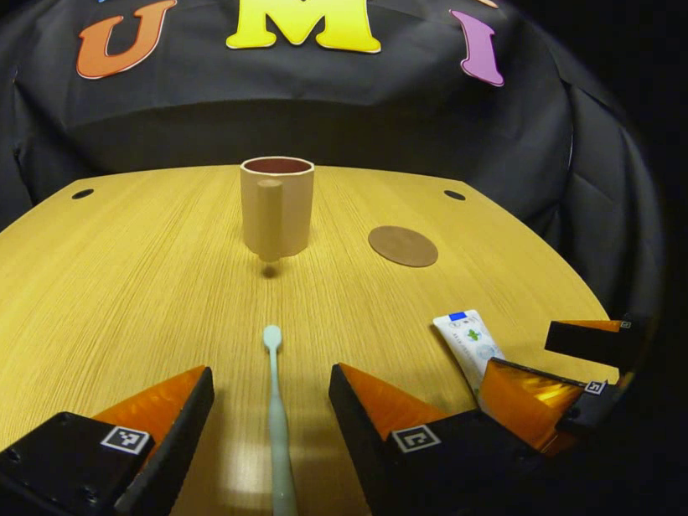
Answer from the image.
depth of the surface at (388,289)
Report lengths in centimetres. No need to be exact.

26

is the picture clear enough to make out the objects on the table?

yes, it's a little soft but the objects are easy to make out.

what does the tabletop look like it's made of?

it looks like light wood or a wood-grain laminate.

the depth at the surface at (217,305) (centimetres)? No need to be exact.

20

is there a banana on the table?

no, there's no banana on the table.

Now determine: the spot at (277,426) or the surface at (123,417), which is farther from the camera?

spot at (277,426)

